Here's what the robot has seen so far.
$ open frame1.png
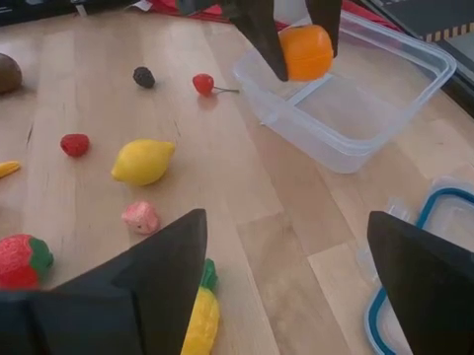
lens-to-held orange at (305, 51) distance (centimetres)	27.6
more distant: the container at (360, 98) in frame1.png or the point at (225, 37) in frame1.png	point at (225, 37) in frame1.png
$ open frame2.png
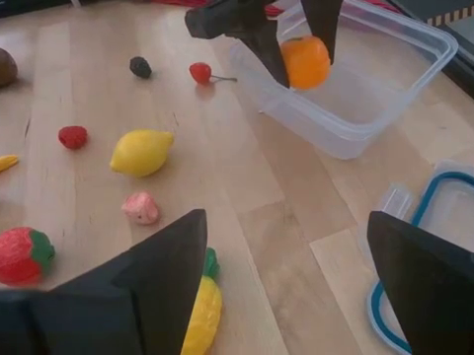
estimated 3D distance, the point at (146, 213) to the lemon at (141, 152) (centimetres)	5.8
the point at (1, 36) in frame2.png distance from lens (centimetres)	51.2
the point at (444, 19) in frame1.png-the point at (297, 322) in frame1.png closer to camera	point at (297, 322) in frame1.png
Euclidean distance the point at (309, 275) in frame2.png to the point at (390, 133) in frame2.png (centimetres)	17.4
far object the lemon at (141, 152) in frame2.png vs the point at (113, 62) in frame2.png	point at (113, 62) in frame2.png
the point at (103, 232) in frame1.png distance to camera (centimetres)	30.2
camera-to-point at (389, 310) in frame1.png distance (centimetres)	22.8
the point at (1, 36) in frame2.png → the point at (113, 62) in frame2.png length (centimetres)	21.1
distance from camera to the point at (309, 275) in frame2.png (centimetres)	25.1
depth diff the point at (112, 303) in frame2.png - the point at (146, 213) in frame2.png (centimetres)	-23.2
